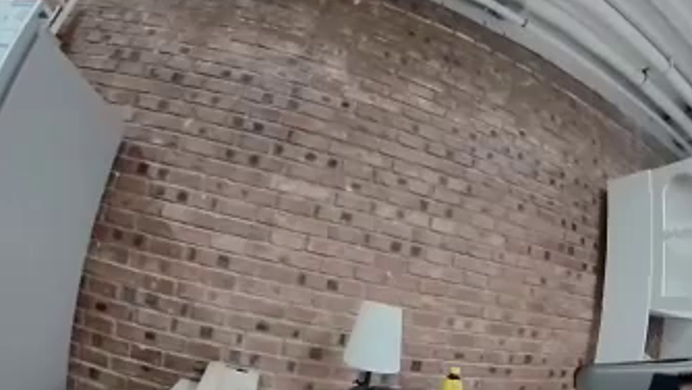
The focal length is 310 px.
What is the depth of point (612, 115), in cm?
174.4
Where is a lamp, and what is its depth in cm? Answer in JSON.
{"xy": [373, 332], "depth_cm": 81.0}
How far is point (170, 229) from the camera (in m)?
0.91
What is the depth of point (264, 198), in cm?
100.7
